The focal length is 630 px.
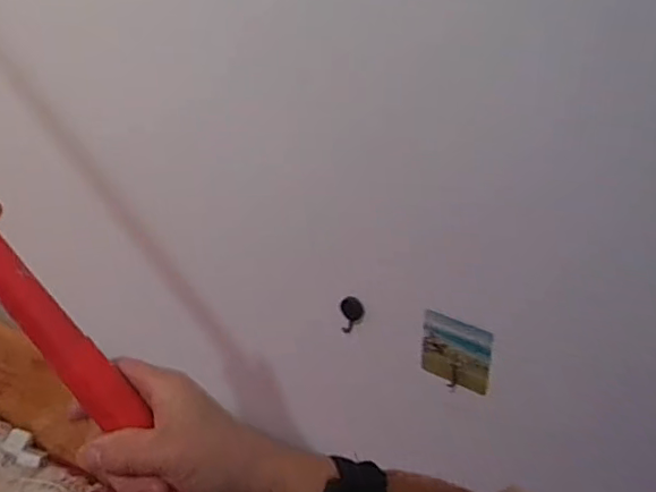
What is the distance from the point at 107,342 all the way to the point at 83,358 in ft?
2.605

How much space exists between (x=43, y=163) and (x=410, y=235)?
70.3 cm

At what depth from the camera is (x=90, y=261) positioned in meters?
1.078

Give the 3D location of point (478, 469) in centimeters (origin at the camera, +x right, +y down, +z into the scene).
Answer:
(17.3, 25.8, 74.4)

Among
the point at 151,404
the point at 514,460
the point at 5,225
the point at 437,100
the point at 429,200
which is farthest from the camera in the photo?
the point at 5,225

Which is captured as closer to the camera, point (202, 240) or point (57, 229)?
point (202, 240)

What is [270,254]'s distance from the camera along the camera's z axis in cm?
79.7

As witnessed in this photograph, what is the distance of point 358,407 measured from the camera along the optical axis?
2.631 ft

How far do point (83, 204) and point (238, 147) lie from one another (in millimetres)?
418

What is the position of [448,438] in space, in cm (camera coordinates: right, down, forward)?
(13.8, 22.2, 74.2)

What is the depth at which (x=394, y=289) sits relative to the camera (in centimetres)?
68.0

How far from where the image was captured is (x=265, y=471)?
379 millimetres

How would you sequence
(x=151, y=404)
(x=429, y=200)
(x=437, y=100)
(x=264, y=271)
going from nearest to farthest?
(x=151, y=404)
(x=437, y=100)
(x=429, y=200)
(x=264, y=271)

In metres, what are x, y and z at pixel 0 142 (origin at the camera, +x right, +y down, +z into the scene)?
(-0.548, -0.174, 1.030)

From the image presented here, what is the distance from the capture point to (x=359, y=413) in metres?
0.805

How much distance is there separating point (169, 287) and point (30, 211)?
1.009 ft

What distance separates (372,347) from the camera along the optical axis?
0.747 m

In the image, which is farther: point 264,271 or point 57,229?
point 57,229

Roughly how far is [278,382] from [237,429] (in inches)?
20.74

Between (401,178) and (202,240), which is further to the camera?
(202,240)

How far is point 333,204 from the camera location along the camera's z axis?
0.691 meters

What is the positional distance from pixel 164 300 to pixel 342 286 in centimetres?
38.7

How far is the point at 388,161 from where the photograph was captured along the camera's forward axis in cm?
60.7
